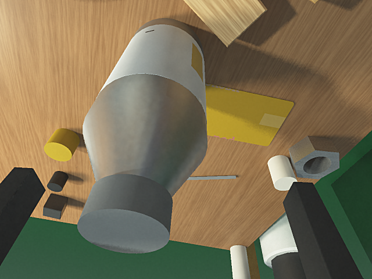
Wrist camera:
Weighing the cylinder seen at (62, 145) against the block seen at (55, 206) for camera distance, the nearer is the cylinder.
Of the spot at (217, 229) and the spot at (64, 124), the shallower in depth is the spot at (64, 124).
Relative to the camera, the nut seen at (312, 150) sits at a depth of 0.216 m.
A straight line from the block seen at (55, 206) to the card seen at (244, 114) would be 0.258 m long.
